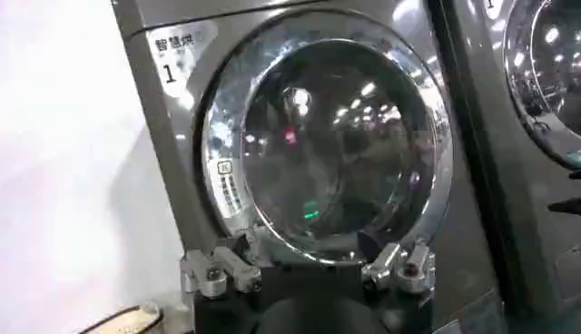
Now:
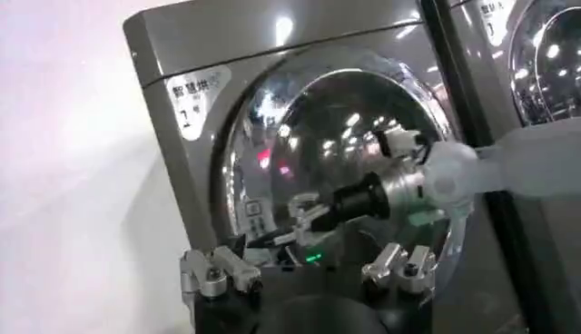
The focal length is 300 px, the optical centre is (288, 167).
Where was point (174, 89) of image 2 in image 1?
[157, 42]
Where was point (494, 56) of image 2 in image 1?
[491, 30]
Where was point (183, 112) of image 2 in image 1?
[166, 67]
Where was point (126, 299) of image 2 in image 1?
[109, 269]
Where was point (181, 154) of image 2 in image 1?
[162, 111]
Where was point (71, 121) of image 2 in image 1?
[54, 84]
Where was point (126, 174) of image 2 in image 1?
[112, 143]
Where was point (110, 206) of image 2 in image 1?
[94, 175]
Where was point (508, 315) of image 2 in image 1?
[485, 291]
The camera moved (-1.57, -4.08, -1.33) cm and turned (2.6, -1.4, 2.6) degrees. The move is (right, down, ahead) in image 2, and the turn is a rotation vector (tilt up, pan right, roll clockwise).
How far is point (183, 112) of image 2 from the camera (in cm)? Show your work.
Match in image 1: (166, 67)
Lens distortion: small
With the camera's turn undone = (166, 67) rotated by (-2.6, 1.4, -2.6) degrees = (172, 88)
Disparity in y = 88 - 112 = -24 px
Pixels from centre = 88 - 167 = -79 px
Depth = (focal length × move down - pixels from centre × move ahead) / disparity = (300 × (-4.08) - (-79) × (-1.33)) / (-24) = (-1224 - 105.07) / (-24) = -1329.07 / (-24) = 55.4 cm
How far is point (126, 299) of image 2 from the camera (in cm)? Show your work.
Match in image 1: (109, 269)
Lens distortion: small
With the camera's turn undone = (109, 269) rotated by (-2.6, 1.4, -2.6) degrees = (121, 291)
Disparity in y = 291 - 299 = -8 px, too small to triangulate
Depth by eye ≈ 122.3 cm
